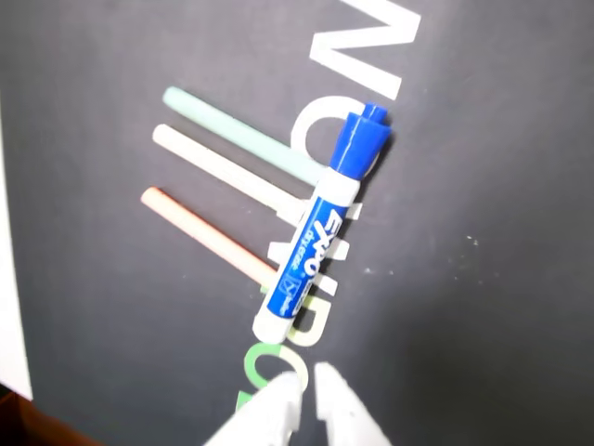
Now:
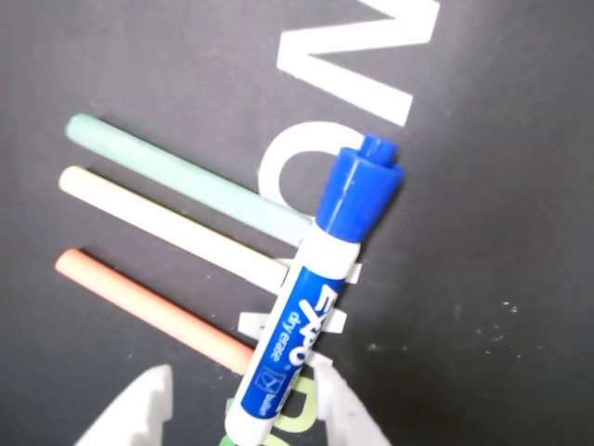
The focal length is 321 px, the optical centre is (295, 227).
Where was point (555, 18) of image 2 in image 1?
[501, 24]
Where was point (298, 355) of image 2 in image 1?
[311, 266]
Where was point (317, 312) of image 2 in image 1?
[326, 231]
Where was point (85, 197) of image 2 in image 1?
[169, 146]
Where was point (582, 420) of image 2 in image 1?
[537, 345]
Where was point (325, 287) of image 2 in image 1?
[333, 211]
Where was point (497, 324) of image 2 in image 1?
[462, 254]
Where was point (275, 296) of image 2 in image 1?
[296, 228]
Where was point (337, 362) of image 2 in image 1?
[340, 284]
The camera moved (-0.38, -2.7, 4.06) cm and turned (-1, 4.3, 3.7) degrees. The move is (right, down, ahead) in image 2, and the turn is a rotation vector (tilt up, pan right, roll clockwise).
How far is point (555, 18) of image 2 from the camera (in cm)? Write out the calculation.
Match in image 1: (501, 24)
Lens distortion: too large to triangulate
Depth by eye ≈ 7.5 cm
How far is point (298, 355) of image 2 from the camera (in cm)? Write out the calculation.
Match in image 1: (311, 266)
Lens distortion: small
Without the rotation = (311, 266) rotated by (1, -4.3, -3.7) degrees = (289, 260)
Shift in y = 260 - 355 = -95 px
Pixels from centre = 260 - 227 = 33 px
Depth = (focal length * move down - pixels from centre * move ahead) / shift = (321 * (-2.7) - 33 * 4.06) / (-95) = (-866.7 - 133.98) / (-95) = -1000.68 / (-95) = 10.5 cm
